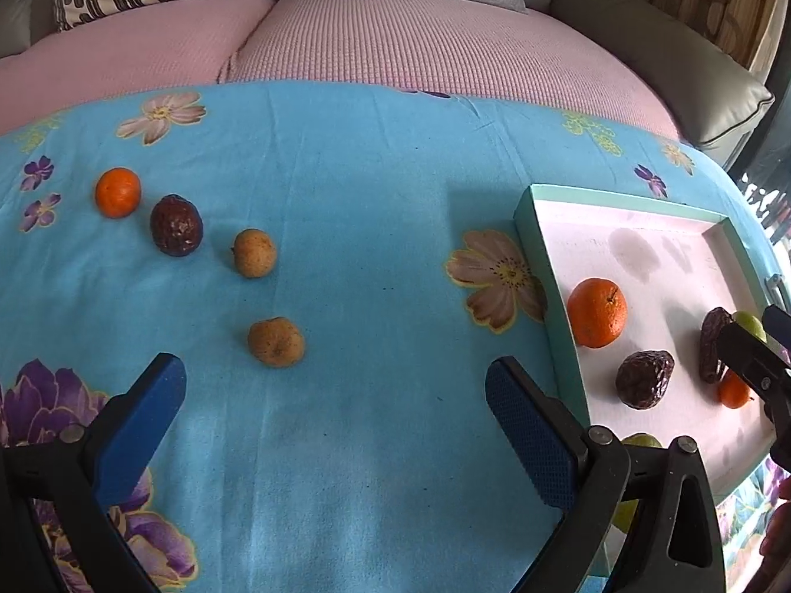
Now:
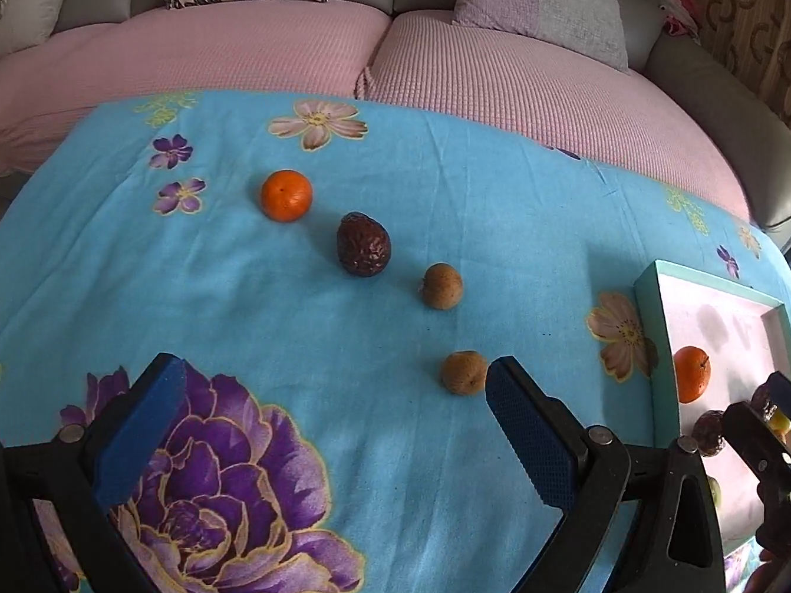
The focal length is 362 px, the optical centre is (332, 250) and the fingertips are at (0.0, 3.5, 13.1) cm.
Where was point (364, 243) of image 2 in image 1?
[166, 223]
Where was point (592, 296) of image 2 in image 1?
[453, 237]
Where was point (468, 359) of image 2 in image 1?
[268, 326]
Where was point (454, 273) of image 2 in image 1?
[260, 237]
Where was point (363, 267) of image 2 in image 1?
[172, 247]
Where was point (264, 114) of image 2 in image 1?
[115, 119]
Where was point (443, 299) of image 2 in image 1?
[250, 266]
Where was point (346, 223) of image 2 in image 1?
[156, 207]
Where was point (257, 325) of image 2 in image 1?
[90, 319]
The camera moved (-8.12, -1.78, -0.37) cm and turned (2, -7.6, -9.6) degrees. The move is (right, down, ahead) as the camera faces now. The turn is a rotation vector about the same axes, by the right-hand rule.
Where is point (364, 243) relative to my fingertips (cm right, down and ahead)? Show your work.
Match in image 1: (166, 223)
Lens distortion: too large to triangulate
Estimated depth ≈ 20.2 cm
Right of the camera = (x − centre x) × depth ÷ focal length = (364 − 332) × 20.2 ÷ 362 = 1.8 cm
Down from the camera = (y − centre y) × depth ÷ focal length = (243 − 250) × 20.2 ÷ 362 = -0.4 cm
From the fingertips = (right, down, depth) − fingertips = (1.8, -0.4, 20.2) − (0.0, 3.5, 13.1) = (1.8, -3.9, 7.1) cm
Is that point where the fingertips would close? no
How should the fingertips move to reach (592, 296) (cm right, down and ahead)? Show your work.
Match in image 1: (453, 237)
Lens distortion: too large to triangulate
Estimated depth ≈ 20.6 cm
Right of the camera ≈ 18.3 cm
Down from the camera ≈ 3.2 cm
From the fingertips = (right, down, depth) − fingertips = (18.3, 3.2, 20.6) − (0.0, 3.5, 13.1) = (18.3, -0.3, 7.5) cm
Is that point where the fingertips would close? no
